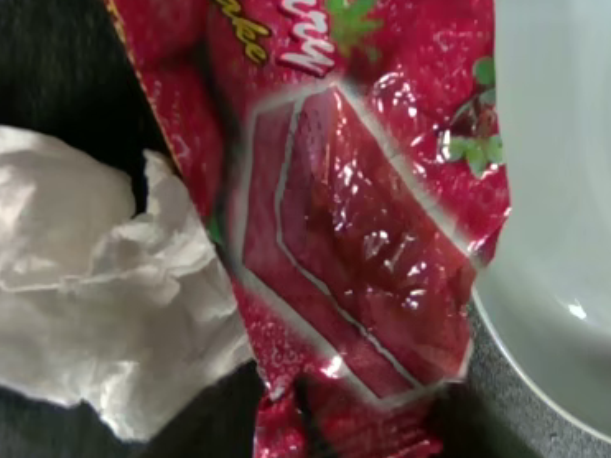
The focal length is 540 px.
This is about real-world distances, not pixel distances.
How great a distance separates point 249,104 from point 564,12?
0.07 m

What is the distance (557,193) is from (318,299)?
0.06 meters

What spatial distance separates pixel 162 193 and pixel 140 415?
0.04 meters

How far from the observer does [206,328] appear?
0.10m

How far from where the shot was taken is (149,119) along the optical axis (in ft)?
0.32

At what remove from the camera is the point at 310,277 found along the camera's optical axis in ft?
0.24

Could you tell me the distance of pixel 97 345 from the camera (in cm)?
8.8

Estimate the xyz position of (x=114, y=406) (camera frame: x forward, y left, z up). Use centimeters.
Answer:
(9.0, 3.1, -2.9)

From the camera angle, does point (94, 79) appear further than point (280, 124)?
Yes

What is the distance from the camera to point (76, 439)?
119 millimetres

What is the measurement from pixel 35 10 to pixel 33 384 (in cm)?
6.0

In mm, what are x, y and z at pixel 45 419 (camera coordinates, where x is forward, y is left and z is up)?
(117, 55, -40)

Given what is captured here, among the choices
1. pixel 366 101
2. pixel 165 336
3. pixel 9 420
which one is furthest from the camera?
pixel 9 420

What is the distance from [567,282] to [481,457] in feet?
0.20

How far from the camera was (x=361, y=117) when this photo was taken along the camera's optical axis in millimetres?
68

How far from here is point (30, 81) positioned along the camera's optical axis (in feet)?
0.30

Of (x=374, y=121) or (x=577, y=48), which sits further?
(x=577, y=48)

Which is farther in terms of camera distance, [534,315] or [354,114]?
[534,315]

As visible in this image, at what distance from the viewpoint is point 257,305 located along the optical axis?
7.4 centimetres

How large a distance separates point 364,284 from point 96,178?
45 mm

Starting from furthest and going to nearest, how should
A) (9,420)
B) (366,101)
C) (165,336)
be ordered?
(9,420)
(165,336)
(366,101)

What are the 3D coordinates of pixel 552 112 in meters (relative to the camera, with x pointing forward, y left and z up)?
(0.102, -0.049, 0.023)

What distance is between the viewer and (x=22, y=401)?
0.374 ft
